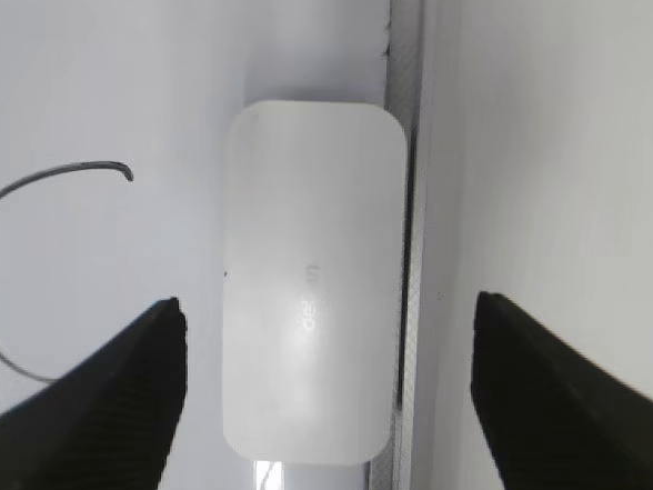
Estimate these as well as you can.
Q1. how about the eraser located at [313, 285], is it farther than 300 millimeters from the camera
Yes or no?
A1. no

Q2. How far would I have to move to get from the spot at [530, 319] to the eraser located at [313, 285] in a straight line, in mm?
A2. Around 111 millimeters, point to point.

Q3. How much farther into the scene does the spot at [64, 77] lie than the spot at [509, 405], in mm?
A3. The spot at [64, 77] sits 105 millimeters further back.

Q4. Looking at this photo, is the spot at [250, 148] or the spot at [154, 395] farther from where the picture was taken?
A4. the spot at [250, 148]

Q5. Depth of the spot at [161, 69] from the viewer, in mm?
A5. Maybe 205 millimeters.

